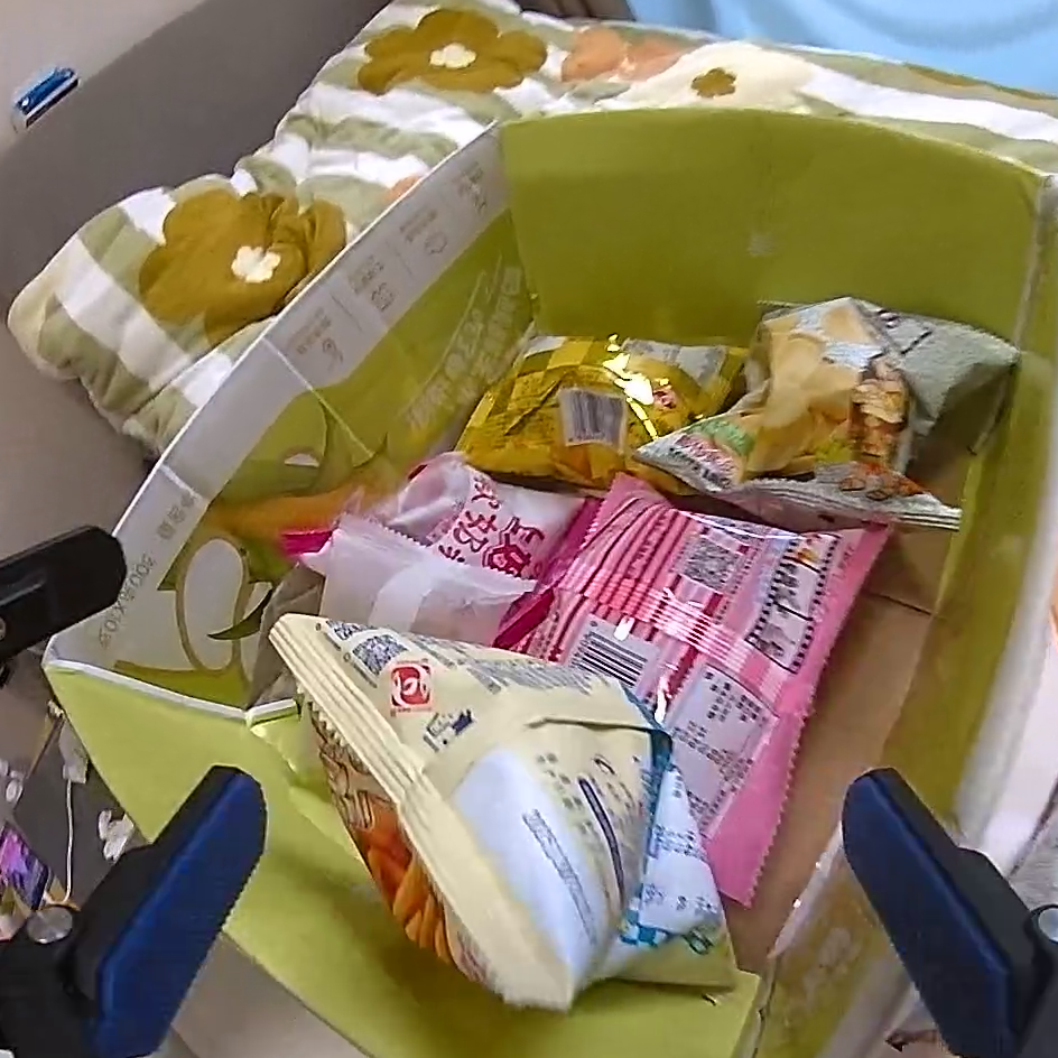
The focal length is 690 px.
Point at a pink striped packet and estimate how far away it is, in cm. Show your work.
Pixel: (712, 618)
Endpoints: (545, 613), (808, 712)
Apparent size = √((808 - 545)² + (712 - 613)²) = 281 px
Real size ≈ 8.3 cm
Distance from the camera = focal length · real size / apparent size = 690 · 8.3 / 281 = 20.4 cm
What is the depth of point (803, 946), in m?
0.159
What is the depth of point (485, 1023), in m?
0.124
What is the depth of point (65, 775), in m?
0.716
